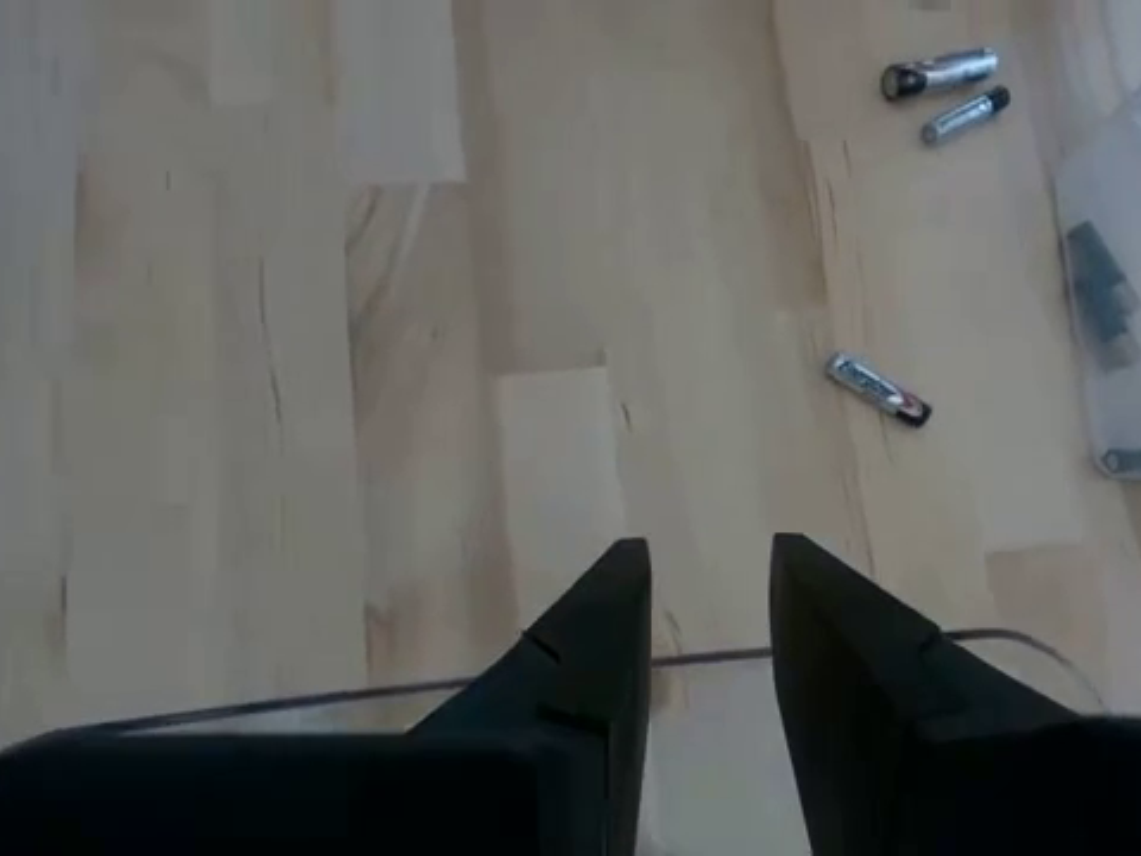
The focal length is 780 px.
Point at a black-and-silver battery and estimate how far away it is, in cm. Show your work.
Pixel: (847, 369)
Edges: (830, 358), (925, 421)
Size in pixels = sqrt((925 - 830)**2 + (421 - 358)**2) = 114 px
Physical size ~ 4.4 cm
Distance = focal length * physical size / size in pixels = 780 * 4.4 / 114 = 30.1 cm
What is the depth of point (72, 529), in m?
0.252
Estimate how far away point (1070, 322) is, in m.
0.325
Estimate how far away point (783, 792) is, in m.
0.268
